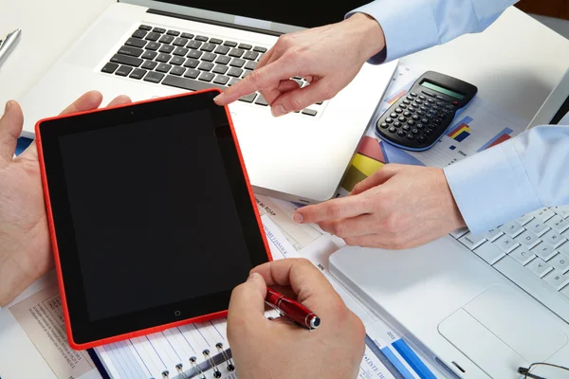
The blue shirt cuff @ (491, 188) measures 0.081 m across.
The laptop keyboard @ (190, 63) appears at a camera distance of 1.021 m.
The tablet @ (148, 216) sits 0.812 m from the camera.
The breadth of the red tablet case @ (56, 247) is about 0.219 m.
